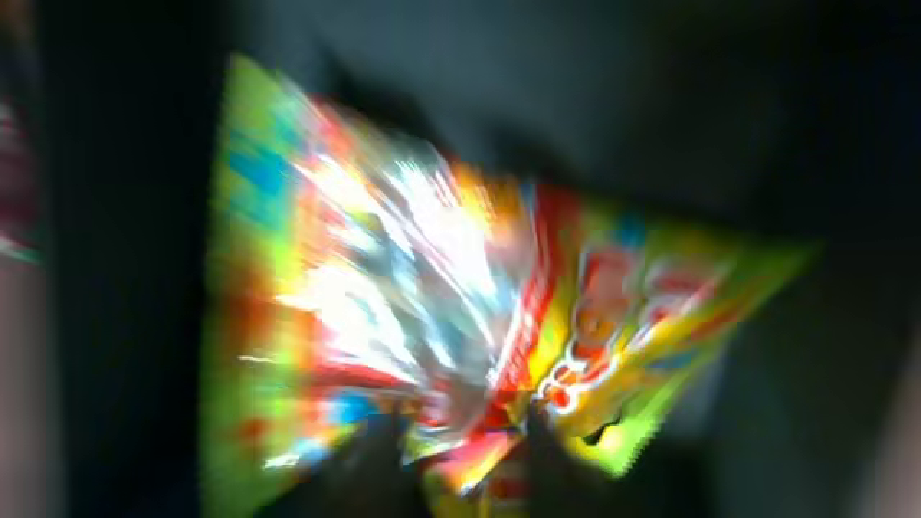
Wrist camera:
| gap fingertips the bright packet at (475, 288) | 60mm |
